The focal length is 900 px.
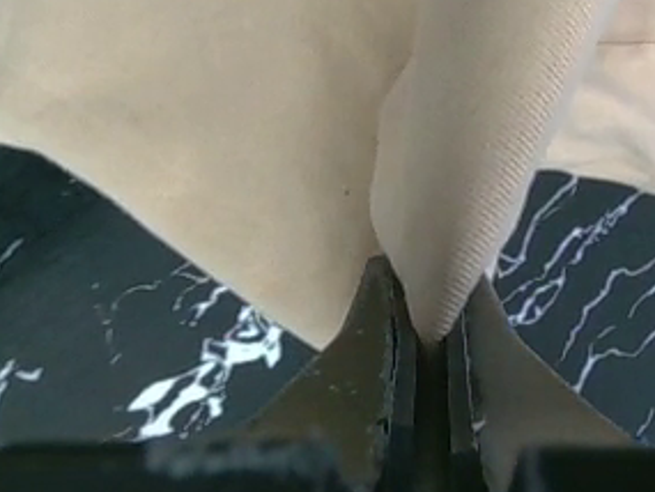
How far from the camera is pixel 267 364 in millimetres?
328

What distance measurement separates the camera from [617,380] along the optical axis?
16.14 inches

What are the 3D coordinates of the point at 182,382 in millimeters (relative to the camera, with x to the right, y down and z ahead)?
(-48, 45, 317)

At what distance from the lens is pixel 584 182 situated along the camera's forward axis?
1.179 ft

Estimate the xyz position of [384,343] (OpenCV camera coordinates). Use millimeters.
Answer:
(7, 11, 104)

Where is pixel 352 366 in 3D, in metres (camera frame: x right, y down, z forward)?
(0.003, 0.013, 0.097)

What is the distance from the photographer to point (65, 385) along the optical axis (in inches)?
11.81

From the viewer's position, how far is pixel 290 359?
1.087 feet

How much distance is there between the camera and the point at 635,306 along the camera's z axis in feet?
1.30

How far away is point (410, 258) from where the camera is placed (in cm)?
12.4

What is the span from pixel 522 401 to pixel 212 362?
9.46 inches

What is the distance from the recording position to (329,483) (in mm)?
42

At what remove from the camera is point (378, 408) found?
0.283 feet
